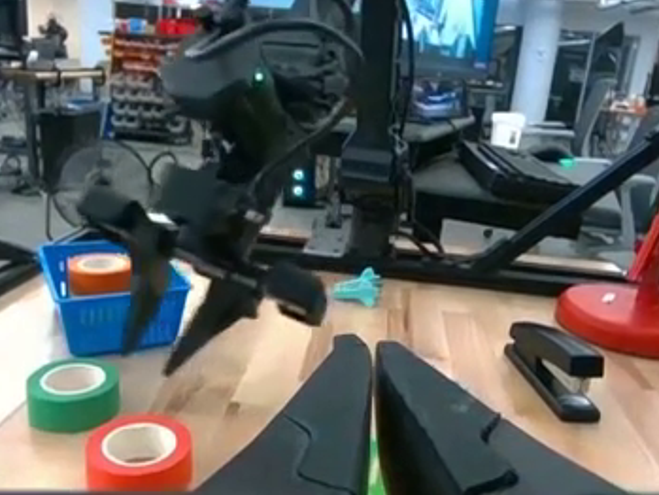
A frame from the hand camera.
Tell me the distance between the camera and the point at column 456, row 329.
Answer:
58.7 cm
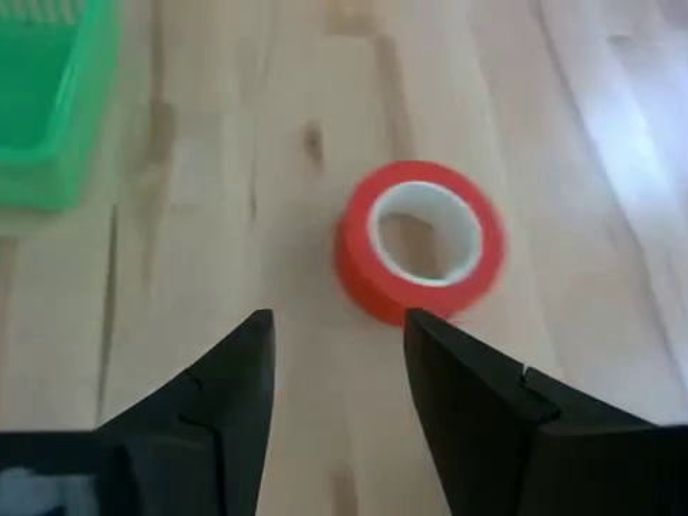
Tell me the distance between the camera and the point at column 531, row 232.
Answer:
21.6 cm
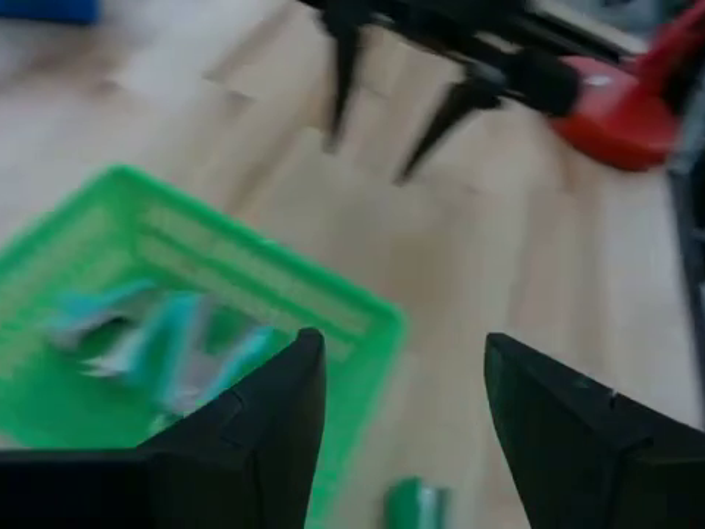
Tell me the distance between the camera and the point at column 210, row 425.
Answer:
6.5 cm
